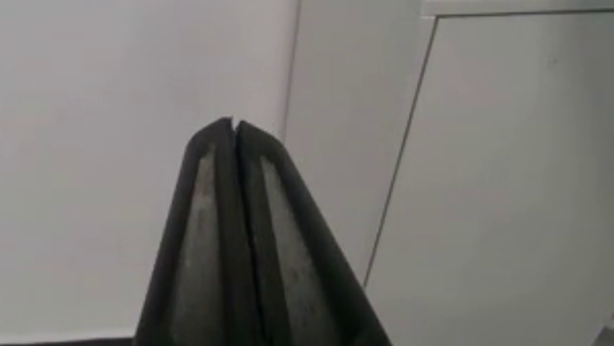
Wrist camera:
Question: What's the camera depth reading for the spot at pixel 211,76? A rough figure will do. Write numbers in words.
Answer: Eight hundred six millimetres

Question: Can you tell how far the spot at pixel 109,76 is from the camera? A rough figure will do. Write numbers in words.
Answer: Seven hundred seventy-five millimetres

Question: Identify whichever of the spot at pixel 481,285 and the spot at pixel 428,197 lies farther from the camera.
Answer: The spot at pixel 481,285

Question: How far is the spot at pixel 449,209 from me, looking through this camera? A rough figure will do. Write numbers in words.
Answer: Five hundred sixty millimetres

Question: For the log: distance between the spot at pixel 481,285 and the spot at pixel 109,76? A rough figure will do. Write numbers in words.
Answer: Four hundred sixty-two millimetres

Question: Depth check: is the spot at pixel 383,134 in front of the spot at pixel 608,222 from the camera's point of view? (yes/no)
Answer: Yes

